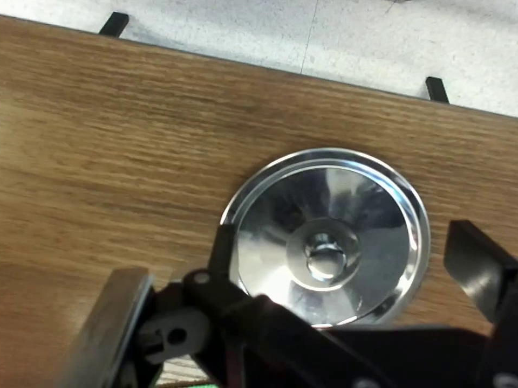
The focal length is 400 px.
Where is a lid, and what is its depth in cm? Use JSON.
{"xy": [326, 213], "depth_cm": 17.9}
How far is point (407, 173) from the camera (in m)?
0.18
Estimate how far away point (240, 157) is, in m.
0.17
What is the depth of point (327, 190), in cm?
17.5
